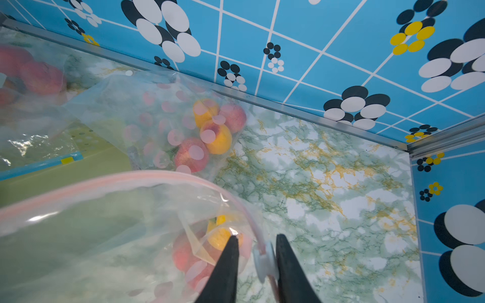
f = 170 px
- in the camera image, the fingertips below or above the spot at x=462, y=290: Above.
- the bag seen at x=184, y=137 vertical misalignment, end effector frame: Down 36 millimeters.
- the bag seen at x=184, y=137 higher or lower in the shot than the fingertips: Higher.
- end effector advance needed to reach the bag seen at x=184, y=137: 229 millimeters.
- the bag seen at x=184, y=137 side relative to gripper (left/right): Left.
